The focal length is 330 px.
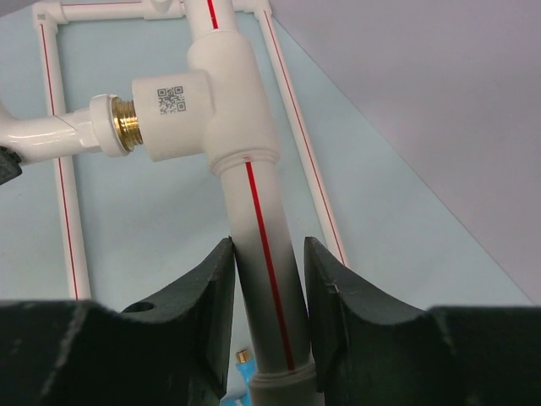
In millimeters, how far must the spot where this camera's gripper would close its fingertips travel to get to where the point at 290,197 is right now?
424

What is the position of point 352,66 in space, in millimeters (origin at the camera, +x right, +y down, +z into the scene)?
(144, -256, 610)

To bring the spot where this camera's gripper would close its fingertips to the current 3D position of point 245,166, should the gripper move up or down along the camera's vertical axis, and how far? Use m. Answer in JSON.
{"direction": "up", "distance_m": 0.035}

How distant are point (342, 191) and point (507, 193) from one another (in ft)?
0.841

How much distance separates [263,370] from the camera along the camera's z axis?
0.135m

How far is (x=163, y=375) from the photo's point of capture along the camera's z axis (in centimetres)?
5.9

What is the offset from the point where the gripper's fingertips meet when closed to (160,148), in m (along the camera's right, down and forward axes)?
(-0.053, -0.044, 0.007)

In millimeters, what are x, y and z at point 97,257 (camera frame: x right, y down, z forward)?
(-262, 78, 486)

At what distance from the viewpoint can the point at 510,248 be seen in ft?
1.864

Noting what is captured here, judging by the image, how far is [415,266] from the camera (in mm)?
574

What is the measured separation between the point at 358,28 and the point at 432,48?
134mm

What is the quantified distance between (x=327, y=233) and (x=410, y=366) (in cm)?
51.7

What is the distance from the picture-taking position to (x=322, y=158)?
0.606 meters

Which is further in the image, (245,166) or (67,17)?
(67,17)

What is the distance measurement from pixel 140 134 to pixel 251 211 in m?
0.064

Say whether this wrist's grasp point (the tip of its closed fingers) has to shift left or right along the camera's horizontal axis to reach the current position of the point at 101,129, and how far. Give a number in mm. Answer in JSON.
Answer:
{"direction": "left", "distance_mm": 79}

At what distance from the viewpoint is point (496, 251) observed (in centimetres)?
59.6

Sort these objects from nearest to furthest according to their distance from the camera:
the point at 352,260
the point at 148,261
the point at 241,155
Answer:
the point at 241,155 < the point at 148,261 < the point at 352,260

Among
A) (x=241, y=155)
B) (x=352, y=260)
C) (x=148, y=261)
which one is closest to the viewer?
(x=241, y=155)

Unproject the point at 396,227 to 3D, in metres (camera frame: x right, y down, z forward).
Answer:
(0.218, 0.040, 0.591)

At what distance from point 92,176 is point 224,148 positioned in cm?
45.3

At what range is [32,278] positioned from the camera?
0.461 m

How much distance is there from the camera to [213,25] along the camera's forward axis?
0.171 metres

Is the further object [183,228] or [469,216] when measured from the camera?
[469,216]

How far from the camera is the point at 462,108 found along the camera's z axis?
49.0cm

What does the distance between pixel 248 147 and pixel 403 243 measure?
50.3cm

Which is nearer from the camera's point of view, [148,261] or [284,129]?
[148,261]
